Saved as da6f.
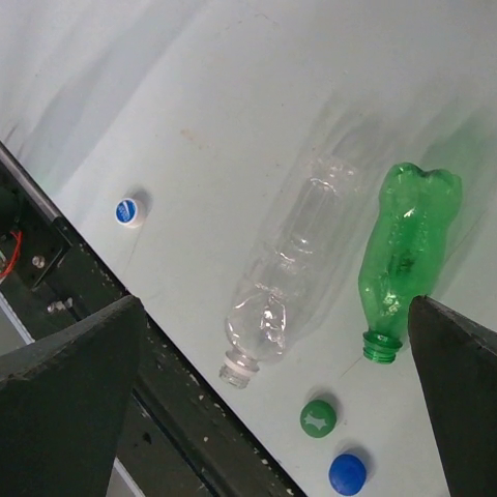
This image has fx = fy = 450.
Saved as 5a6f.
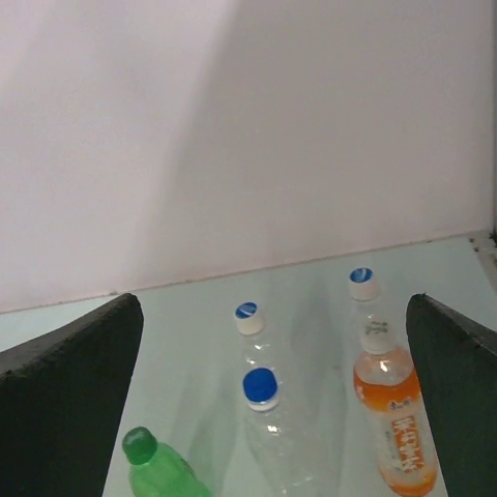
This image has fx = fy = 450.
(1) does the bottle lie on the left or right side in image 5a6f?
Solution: left
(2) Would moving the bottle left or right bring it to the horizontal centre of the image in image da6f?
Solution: left
